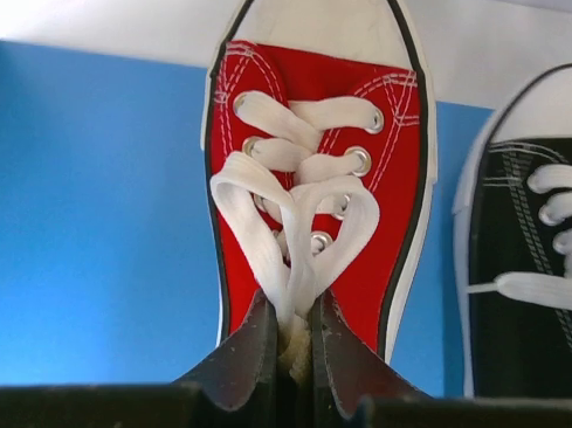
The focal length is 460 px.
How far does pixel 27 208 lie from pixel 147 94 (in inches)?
3.55

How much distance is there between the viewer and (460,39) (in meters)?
0.307

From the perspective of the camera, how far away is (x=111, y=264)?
0.227 m

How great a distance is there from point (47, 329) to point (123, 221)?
6.1cm

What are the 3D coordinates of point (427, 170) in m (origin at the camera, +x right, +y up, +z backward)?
(0.047, 0.015, -0.150)

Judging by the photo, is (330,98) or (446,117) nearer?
(330,98)

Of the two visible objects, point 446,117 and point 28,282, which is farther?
point 446,117

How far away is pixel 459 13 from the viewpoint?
1.037 feet

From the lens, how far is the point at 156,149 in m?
0.255

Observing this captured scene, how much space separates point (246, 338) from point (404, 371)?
5.53 inches

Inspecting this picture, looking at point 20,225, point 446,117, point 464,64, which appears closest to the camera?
point 20,225

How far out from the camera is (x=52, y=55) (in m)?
0.280

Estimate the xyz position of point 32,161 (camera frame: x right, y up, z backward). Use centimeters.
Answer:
(-13.4, 2.7, -24.9)

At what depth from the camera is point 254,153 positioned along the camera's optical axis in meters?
0.144

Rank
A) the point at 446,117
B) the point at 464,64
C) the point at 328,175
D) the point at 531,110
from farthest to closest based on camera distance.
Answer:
the point at 464,64 → the point at 446,117 → the point at 531,110 → the point at 328,175

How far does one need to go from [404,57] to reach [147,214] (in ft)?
0.485

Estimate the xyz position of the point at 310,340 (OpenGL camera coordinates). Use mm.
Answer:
(5, -26, -95)

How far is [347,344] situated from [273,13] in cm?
11.8

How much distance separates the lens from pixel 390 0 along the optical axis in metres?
0.162

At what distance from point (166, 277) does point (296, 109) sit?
0.380ft

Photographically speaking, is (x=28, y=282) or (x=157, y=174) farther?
(x=157, y=174)

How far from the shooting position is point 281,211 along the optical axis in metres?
0.133

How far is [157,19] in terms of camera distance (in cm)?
30.3
